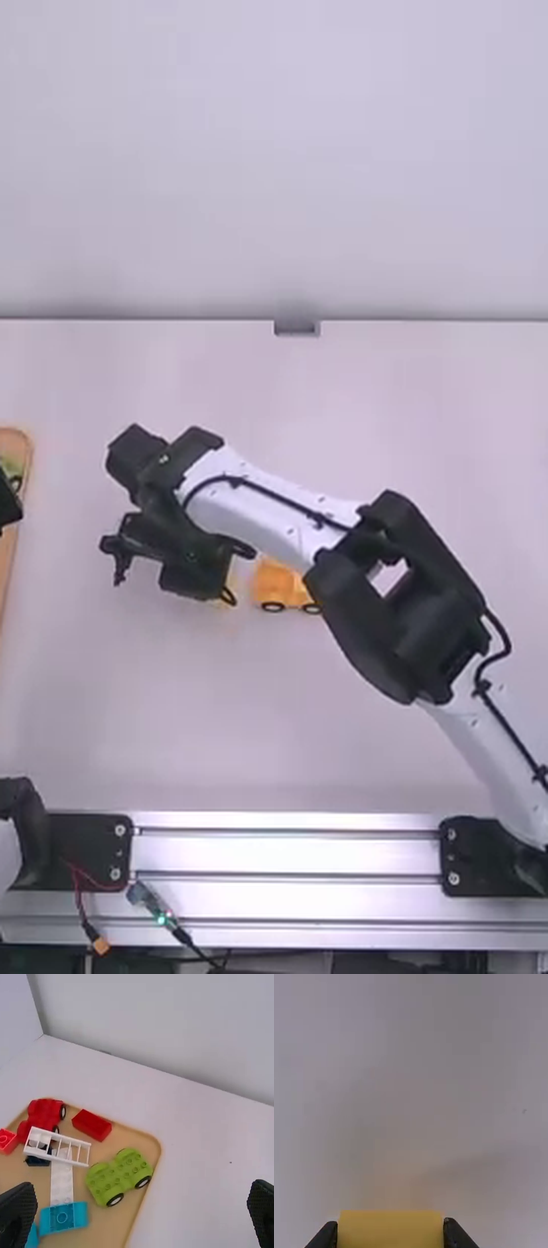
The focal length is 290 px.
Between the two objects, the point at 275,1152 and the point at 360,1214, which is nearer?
the point at 360,1214

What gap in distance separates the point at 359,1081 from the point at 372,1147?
2.5 cm

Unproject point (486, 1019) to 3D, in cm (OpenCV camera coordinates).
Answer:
(2.3, -2.8, 9.4)

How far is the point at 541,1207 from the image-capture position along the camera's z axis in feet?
0.38

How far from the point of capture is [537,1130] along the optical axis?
0.347 ft

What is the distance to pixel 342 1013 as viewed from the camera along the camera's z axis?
0.09 meters

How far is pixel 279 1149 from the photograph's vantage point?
10.8 cm

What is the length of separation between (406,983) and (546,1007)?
0.141 feet

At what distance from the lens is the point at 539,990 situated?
0.09m

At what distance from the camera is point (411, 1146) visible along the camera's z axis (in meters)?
0.11

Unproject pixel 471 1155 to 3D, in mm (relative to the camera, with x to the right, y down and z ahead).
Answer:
(22, 17, 109)

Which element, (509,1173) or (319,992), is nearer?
(319,992)

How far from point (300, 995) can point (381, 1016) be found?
0.03 meters

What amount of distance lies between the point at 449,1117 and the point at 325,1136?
46 millimetres

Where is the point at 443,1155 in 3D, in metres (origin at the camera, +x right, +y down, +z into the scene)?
(0.012, 0.017, 0.109)

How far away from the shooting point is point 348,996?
91mm

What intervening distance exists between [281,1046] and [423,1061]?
0.157 ft

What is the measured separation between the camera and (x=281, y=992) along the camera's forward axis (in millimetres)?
90

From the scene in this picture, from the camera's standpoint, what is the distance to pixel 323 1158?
0.358 feet

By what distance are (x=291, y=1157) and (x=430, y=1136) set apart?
0.177 ft
